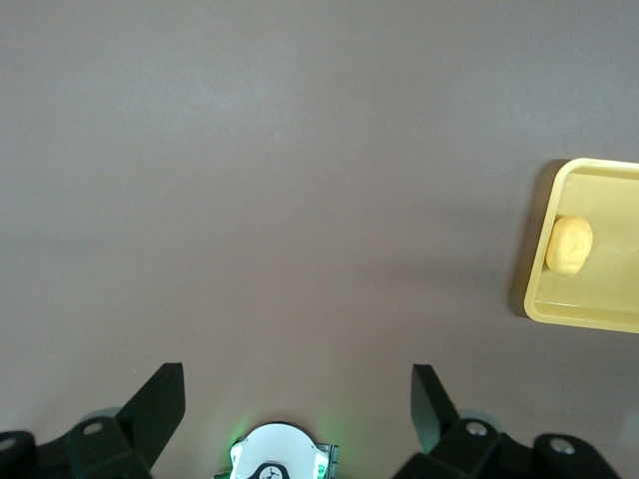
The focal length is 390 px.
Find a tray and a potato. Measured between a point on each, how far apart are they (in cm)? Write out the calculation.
Tray: pixel (585, 310), depth ~ 61.7 cm
Potato: pixel (569, 246), depth ~ 58.5 cm
Difference across the image ~ 11.3 cm
Depth difference = 61.7 - 58.5 = 3.2 cm
Total distance = sqrt(difference across the image**2 + depth difference**2) = sqrt(11.3**2 + 3.2**2) = 11.7 cm
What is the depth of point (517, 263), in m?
0.61
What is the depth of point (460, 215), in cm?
60.5
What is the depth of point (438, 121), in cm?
57.7
